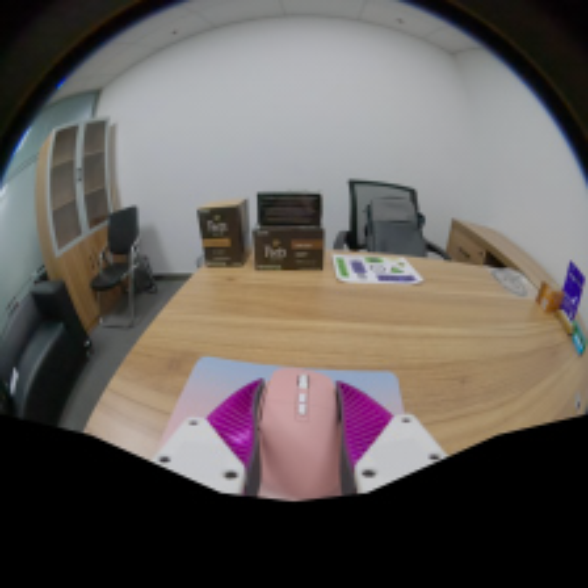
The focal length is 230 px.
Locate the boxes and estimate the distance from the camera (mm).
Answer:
[263, 237], 465 mm

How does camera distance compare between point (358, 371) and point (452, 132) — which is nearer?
point (358, 371)

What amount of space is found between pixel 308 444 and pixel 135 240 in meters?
1.928

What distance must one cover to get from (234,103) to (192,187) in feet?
2.501

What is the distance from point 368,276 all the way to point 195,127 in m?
1.761

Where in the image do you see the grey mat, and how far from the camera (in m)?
(216, 395), 0.241 m

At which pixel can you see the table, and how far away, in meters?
[395, 329], 0.338 meters

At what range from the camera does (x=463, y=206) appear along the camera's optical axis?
1387mm

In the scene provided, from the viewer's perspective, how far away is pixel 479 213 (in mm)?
1379

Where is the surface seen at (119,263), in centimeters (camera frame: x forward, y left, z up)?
(154.6, 152.0, 25.8)

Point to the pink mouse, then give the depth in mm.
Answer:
(305, 434), 109 mm

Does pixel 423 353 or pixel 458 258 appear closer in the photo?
pixel 423 353

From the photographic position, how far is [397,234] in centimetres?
104.3

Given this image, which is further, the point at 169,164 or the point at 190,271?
the point at 190,271

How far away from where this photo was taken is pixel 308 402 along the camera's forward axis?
0.128 m

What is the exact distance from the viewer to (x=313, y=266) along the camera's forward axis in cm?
49.8

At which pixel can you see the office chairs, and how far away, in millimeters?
[387, 216], 1072 millimeters

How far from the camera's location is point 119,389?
0.739 feet

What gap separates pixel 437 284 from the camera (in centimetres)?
45.5

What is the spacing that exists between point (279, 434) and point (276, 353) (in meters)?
0.196

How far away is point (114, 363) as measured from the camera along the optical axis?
43.21 inches

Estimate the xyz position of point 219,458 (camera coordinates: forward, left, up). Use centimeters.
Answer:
(6.6, 2.8, -6.2)
